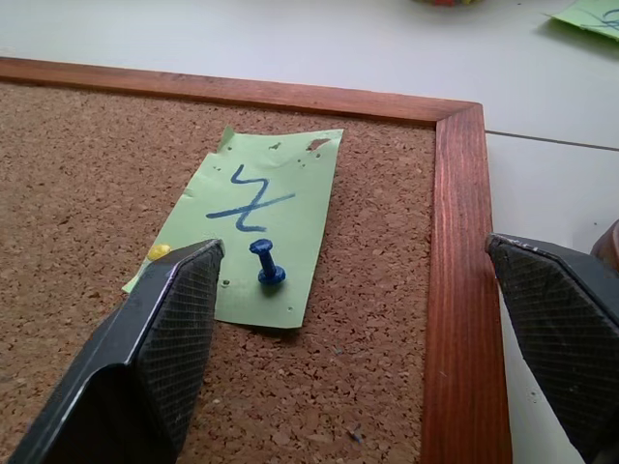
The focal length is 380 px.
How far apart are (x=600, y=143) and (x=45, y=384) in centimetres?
22.2

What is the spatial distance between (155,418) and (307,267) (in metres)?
0.058

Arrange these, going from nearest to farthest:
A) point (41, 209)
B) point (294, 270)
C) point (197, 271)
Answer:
point (197, 271) < point (294, 270) < point (41, 209)

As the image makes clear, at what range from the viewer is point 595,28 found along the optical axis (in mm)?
230

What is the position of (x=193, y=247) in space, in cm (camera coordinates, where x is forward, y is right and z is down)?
(9.2, -2.7, 0.4)

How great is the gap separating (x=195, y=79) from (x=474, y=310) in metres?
0.157

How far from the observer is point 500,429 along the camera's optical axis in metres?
0.081

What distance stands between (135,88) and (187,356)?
0.147 m

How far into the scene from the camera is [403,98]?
0.167m

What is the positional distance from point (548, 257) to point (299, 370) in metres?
0.060

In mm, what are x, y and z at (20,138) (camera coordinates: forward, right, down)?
(157, -119, -39)

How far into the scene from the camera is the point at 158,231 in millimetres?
123

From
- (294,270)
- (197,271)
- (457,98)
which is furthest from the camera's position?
(457,98)

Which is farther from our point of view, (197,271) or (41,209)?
(41,209)

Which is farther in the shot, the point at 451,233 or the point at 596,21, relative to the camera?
the point at 596,21

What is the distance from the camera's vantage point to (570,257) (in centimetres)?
7.3

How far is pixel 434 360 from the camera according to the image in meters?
0.092

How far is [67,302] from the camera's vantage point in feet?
0.350

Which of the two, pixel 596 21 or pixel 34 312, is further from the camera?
pixel 596 21

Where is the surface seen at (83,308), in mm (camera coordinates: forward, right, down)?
(105, -62, 22)

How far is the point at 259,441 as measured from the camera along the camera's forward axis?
83 millimetres

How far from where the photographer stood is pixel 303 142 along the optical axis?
145mm

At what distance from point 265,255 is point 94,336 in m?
0.048
